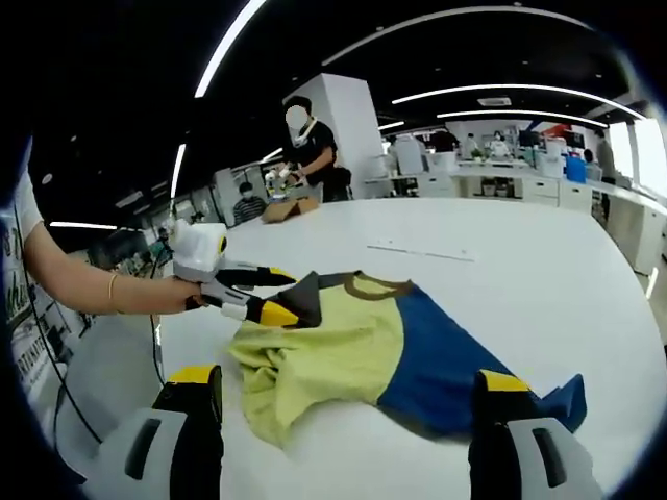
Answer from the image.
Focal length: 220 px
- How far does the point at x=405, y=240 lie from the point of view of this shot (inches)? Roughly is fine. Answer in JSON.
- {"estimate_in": 23}
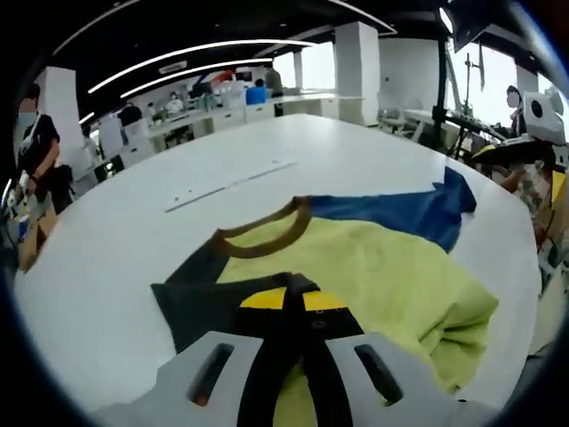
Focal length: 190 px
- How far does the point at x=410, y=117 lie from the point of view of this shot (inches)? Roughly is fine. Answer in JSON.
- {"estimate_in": 66}
